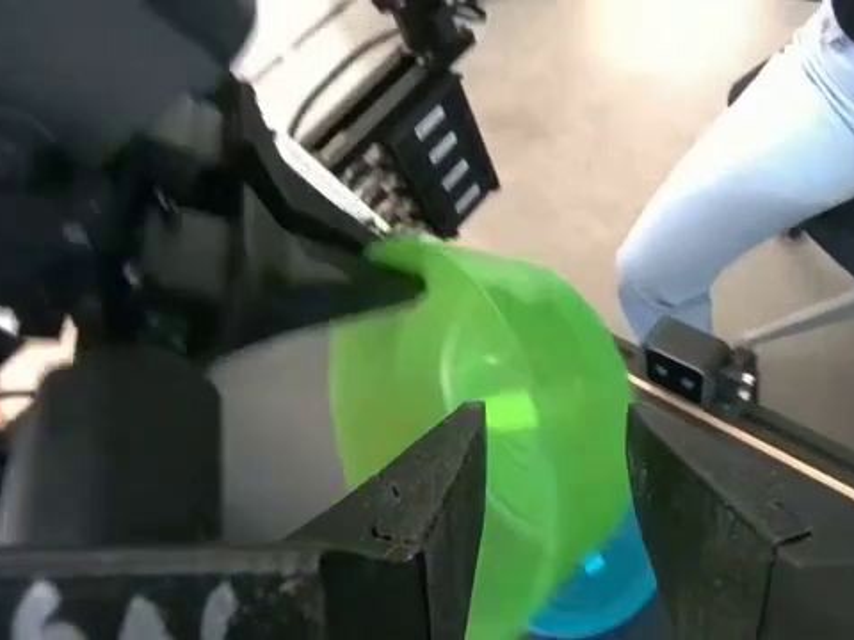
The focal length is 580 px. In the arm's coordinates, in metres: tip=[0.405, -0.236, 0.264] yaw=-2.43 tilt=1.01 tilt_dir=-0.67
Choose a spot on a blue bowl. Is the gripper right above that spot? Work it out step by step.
Blue bowl: pixel (612, 582)
Where the gripper would land: (602, 507)
Error right in the image ≈ -0.026 m
Error up in the image ≈ 0.025 m, ignoring height (the point only appears below the landing spot because of the viewpoint)
Image right, in the arm's axes = (cos(yaw), sin(yaw)) = (cos(-2.43), sin(-2.43)) = (-0.757, -0.653)
Image up, in the arm's axes = (-sin(yaw), cos(yaw)) = (0.653, -0.757)
Move = error right * image right + error up * image up = -0.026 * (-0.757, -0.653) + 0.025 * (0.653, -0.757) = (0.036, -0.002) m
Goal = tip + move = (0.405, -0.236) + (0.036, -0.002) = (0.441, -0.238) m
Length of the move = sqrt(0.036^2 + (-0.002)^2) = 0.036 m
Lined up (within 0.02 m)? 0.036 >= 0.02, so no
